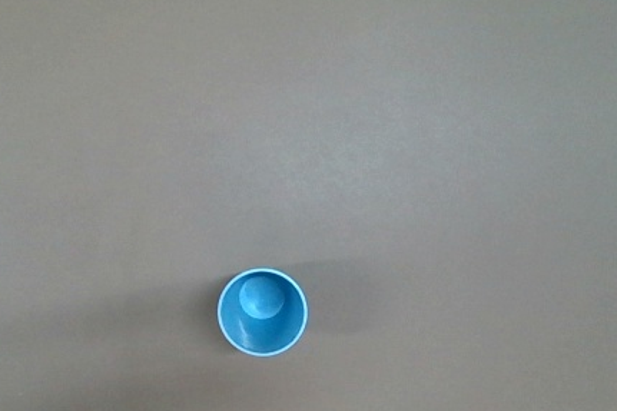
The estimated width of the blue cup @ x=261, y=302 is 9.1 cm.
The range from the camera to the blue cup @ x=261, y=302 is 58.3 cm.
